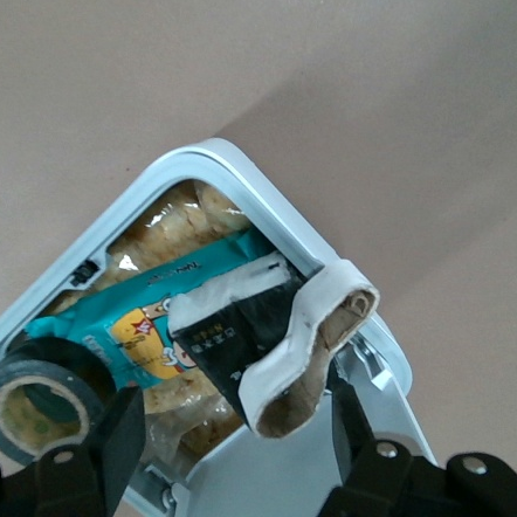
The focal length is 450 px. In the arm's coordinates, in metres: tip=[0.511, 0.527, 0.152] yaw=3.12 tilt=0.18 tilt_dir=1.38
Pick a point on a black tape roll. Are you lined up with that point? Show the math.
Black tape roll: at (45, 394)
Going straight down, the gripper lands at: (238, 391)
Offset right in the picture ≈ -0.087 m
Offset up in the picture ≈ -0.015 m
Picture right, in the arm's axes = (cos(yaw), sin(yaw)) = (cos(3.12), sin(3.12)) = (-1.000, 0.022)
Picture up, in the arm's axes = (-sin(yaw), cos(yaw)) = (-0.022, -1.000)
Move = offset right × picture right + offset up × picture up = -0.087 × (-1.000, 0.022) + (-0.015) × (-0.022, -1.000) = (0.087, 0.013) m
Goal = tip + move = (0.511, 0.527) + (0.087, 0.013) = (0.598, 0.540) m
Length of the move = √(0.087² + 0.013²) = 0.088 m
Lined up (within 0.02 m)? 0.088 ≥ 0.02, so no
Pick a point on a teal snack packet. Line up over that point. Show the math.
Teal snack packet: at (119, 323)
Going straight down, the gripper lands at: (238, 391)
Offset right in the picture ≈ -0.054 m
Offset up in the picture ≈ 0.013 m
Picture right, in the arm's axes = (cos(yaw), sin(yaw)) = (cos(3.12), sin(3.12)) = (-1.000, 0.022)
Picture up, in the arm's axes = (-sin(yaw), cos(yaw)) = (-0.022, -1.000)
Move = offset right × picture right + offset up × picture up = -0.054 × (-1.000, 0.022) + 0.013 × (-0.022, -1.000) = (0.054, -0.014) m
Goal = tip + move = (0.511, 0.527) + (0.054, -0.014) = (0.565, 0.513) m
Length of the move = √(0.054² + (-0.014)²) = 0.056 m
Already lined up (within 0.02 m)? 0.056 ≥ 0.02, so no
